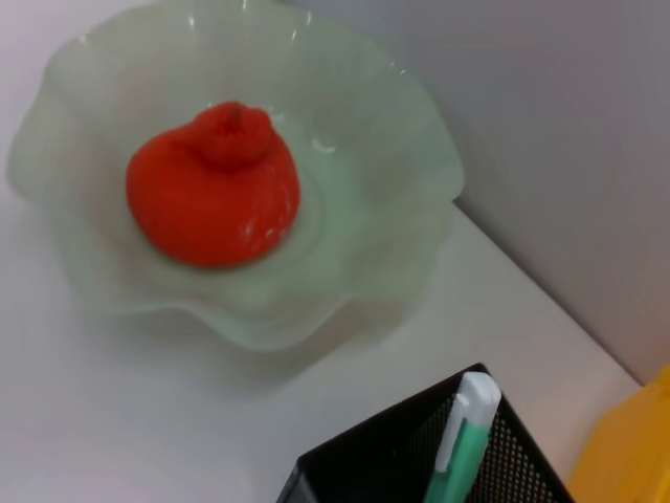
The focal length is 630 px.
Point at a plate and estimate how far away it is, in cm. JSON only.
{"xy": [419, 169], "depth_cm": 35.0}
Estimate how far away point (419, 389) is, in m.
0.325
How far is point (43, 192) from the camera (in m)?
0.290
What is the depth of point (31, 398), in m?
0.286
